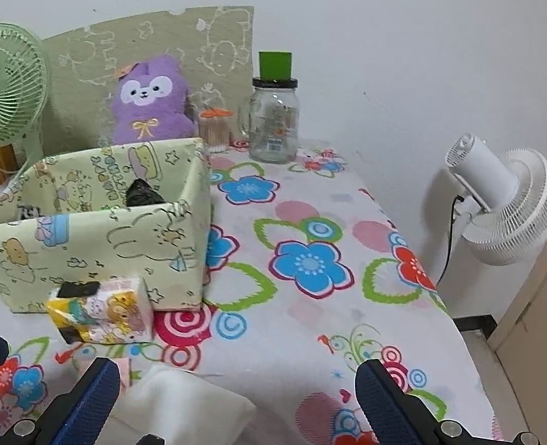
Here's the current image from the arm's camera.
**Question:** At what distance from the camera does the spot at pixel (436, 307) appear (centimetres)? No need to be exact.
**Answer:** 26 cm.

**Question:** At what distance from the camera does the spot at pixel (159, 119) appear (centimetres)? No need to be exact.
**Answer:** 47 cm.

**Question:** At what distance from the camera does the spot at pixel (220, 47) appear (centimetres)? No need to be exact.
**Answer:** 53 cm.

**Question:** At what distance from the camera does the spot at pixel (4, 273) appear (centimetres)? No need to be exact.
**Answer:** 18 cm.

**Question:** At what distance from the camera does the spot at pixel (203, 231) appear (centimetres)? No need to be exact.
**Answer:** 26 cm.

